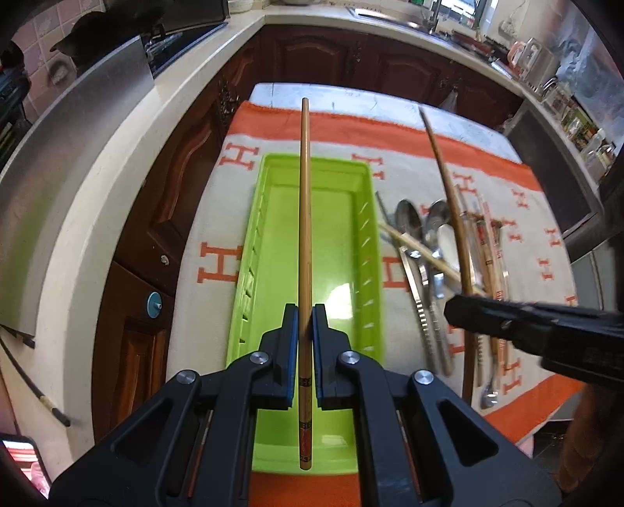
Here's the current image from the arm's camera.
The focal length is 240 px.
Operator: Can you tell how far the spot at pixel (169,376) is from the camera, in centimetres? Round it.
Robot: 18
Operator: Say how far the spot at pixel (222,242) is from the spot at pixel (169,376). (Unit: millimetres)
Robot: 149
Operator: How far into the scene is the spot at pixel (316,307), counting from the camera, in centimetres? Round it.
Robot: 12
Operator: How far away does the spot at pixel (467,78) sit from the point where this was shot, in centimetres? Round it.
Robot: 61
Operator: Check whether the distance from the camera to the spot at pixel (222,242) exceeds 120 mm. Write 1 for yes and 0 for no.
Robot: 1
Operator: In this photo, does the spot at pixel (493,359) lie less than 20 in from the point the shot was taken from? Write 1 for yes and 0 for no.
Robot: 1
